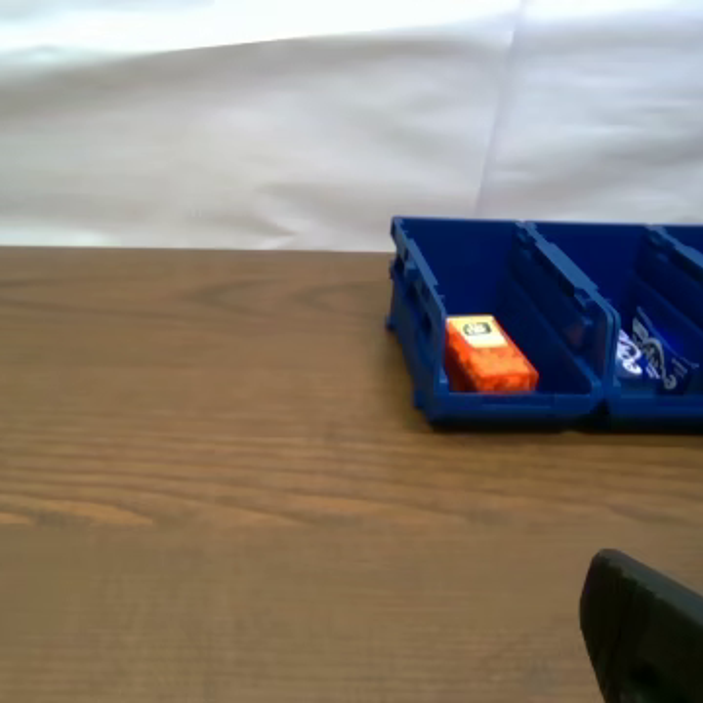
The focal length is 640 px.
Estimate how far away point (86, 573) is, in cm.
29.0
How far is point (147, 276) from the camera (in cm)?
55.4
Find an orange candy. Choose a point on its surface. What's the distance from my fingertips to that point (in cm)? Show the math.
Where the fingertips would meet: pixel (265, 587), depth ≈ 9.6 cm
Orange candy: pixel (487, 364), depth ≈ 37.1 cm
Forward = object depth - fingertip depth = 37.1 - 9.6 = 27.5 cm
Right of the fingertips ≈ 13.1 cm
Down from the fingertips ≈ -2.9 cm
Distance = sqrt(forward^2 + right^2 + down^2) = sqrt(27.5^2 + 13.1^2 + (-2.9)^2) = 30.6 cm
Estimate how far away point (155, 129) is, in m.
0.55
